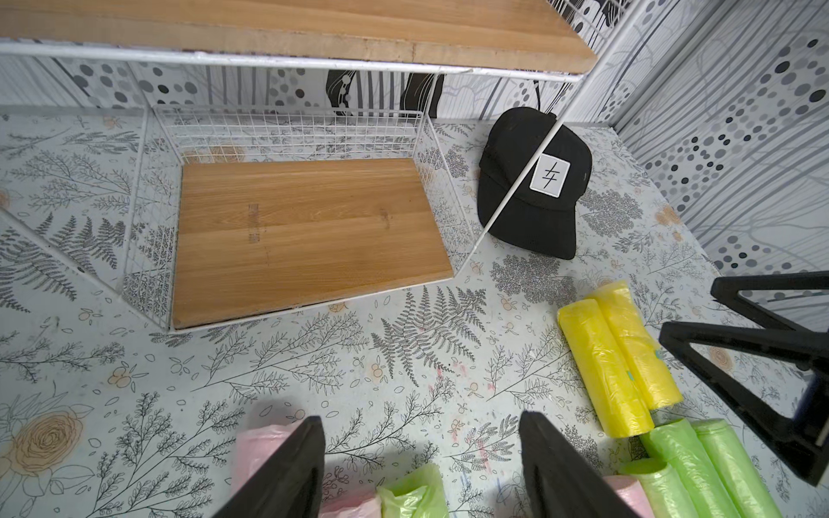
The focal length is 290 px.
Q1. From the camera's perspective, is 'to the right of the yellow roll at [620, 407]' a wrong description of where the green roll at [752, 490] is?
A1. No

Q2. If this photo were printed on clear film and viewed from the back, would the yellow roll at [620, 407] be on the left or right of the green roll at [752, 490]?
A2. Right

